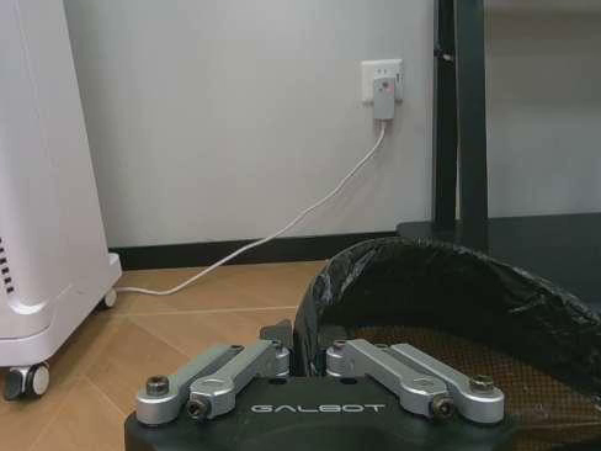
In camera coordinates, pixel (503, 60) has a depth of 99.5 centimetres.
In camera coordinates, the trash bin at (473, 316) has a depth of 29.1 centimetres.
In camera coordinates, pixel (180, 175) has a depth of 106.6 centimetres.
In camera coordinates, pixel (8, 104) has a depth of 59.0 centimetres.
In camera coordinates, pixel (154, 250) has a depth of 111.0 centimetres.
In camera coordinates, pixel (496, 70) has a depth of 100.1 centimetres.
